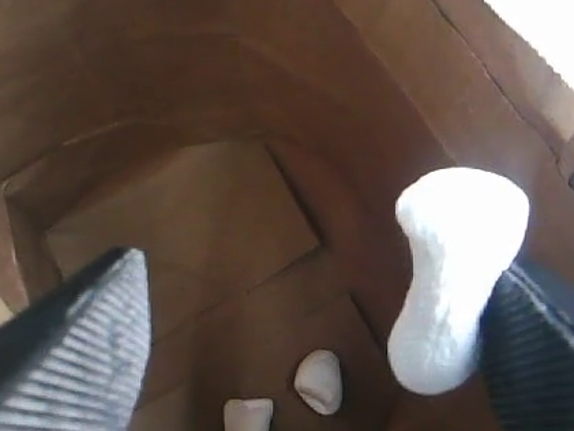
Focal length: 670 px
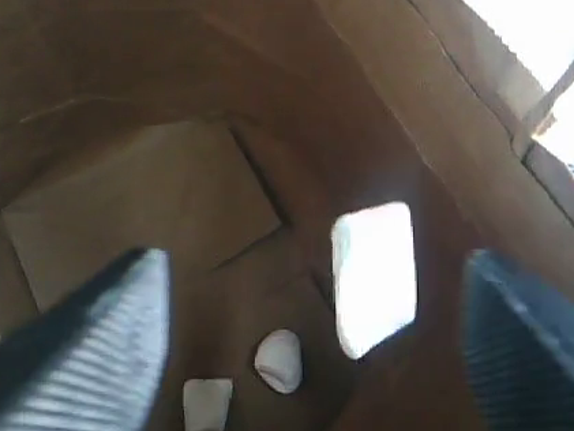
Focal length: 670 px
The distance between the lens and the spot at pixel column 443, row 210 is 21 centimeters.
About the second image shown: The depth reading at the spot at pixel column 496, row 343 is 9 centimeters.
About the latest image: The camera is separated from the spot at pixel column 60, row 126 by 37 centimeters.
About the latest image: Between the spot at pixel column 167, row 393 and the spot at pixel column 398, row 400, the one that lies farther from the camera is the spot at pixel column 398, row 400.
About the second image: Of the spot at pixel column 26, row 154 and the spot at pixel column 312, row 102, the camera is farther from the spot at pixel column 26, row 154.
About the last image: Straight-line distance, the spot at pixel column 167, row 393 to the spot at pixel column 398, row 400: 22 centimeters.
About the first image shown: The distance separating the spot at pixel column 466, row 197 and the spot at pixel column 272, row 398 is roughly 28 centimeters.
